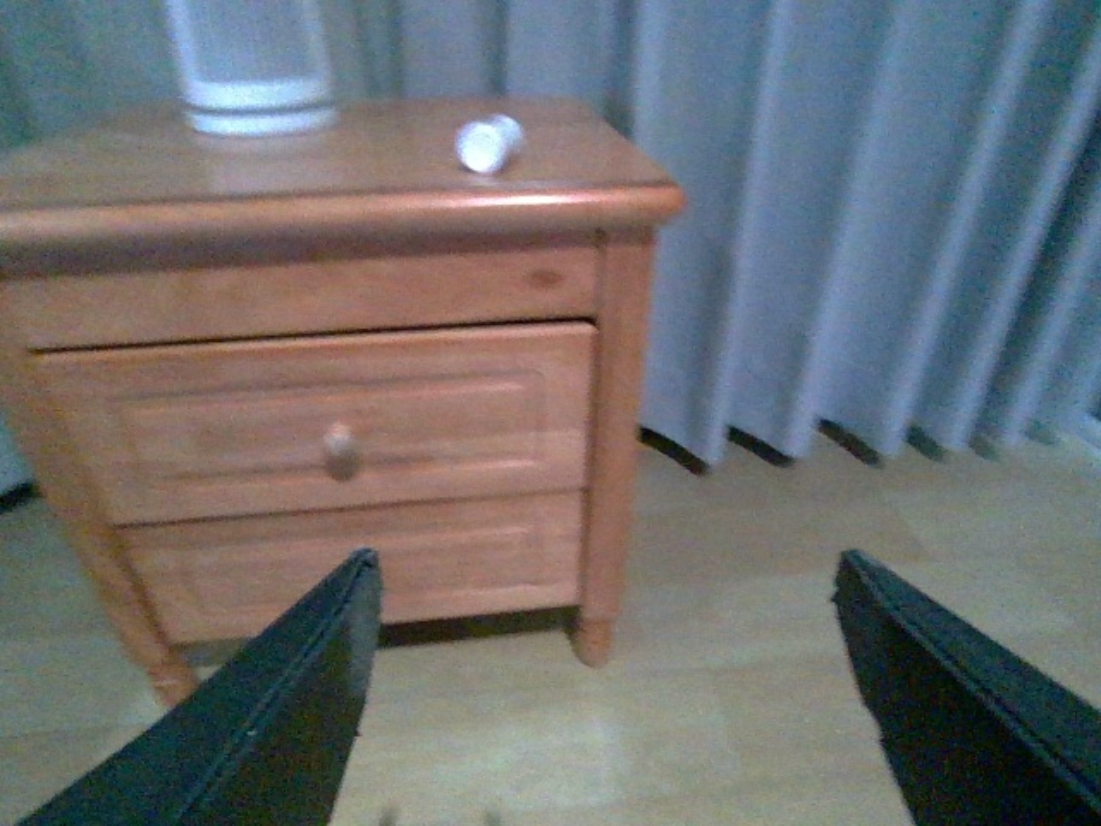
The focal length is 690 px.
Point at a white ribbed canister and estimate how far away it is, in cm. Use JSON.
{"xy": [252, 69], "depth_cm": 56.6}
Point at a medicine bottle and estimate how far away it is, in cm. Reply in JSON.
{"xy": [485, 143], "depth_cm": 44.2}
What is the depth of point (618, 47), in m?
0.727
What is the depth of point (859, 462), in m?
1.029
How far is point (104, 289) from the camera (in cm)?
43.2
